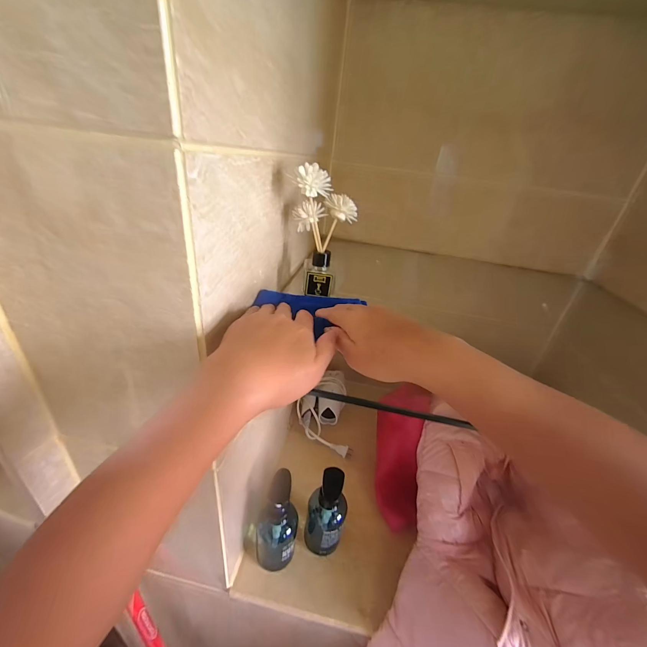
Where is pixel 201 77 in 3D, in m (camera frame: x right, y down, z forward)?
(-0.071, -0.143, 0.172)

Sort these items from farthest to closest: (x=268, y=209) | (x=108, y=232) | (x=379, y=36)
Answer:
1. (x=379, y=36)
2. (x=268, y=209)
3. (x=108, y=232)

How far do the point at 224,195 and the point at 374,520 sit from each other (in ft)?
1.933

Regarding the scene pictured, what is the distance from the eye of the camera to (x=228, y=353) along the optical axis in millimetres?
207

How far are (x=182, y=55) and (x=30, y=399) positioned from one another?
0.335m

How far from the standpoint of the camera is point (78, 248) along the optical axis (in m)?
0.213

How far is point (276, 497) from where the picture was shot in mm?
432

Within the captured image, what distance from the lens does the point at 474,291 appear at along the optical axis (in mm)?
735

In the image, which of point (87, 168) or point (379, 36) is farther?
point (379, 36)

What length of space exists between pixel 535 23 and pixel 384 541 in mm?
913

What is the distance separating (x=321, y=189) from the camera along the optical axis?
31.1 cm

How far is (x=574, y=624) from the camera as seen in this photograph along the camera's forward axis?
1.178 feet

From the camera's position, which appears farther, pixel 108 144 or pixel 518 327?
pixel 518 327

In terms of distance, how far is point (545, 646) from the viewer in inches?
13.96

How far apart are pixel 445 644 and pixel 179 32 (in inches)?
25.64

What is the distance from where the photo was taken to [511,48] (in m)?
0.519

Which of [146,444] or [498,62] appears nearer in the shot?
[146,444]

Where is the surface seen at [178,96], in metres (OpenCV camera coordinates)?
(-0.078, -0.122, 0.159)

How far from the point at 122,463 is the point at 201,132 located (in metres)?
0.211

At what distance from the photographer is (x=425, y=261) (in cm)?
75.9

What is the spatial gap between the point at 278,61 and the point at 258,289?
215mm

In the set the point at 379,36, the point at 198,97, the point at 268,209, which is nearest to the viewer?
the point at 198,97

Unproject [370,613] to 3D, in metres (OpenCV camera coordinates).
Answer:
(0.071, 0.437, 0.445)
